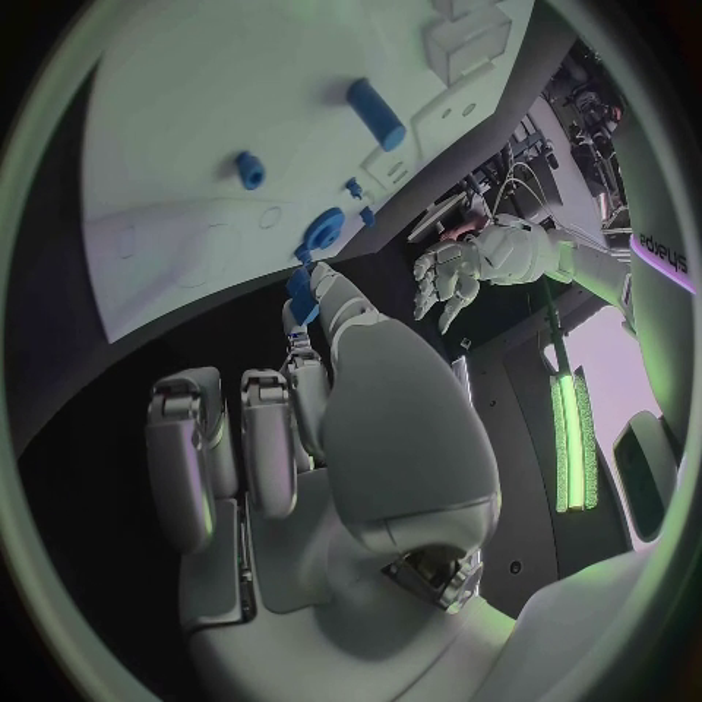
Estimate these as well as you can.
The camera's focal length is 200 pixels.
How far does the surface at (231, 202) lie from the point of view of this shot? Answer in millimeters. Just the number.
107
Estimate the distance that separates the surface at (473, 366) and the surface at (495, 176). Answer in millimeters. Just the number.
2204
What distance is the surface at (467, 348) from the camera at? Answer in millimeters. Just the number.
2520
How far does the surface at (192, 307) lie from the point of view of this shot? Answer in millimeters. Just the number.
171
What is the distance between the camera and the surface at (495, 176)? Answer in millimeters. Just the number.
533
The surface at (240, 145) and the surface at (473, 366): which of them is farther from the lens?
surface at (473, 366)
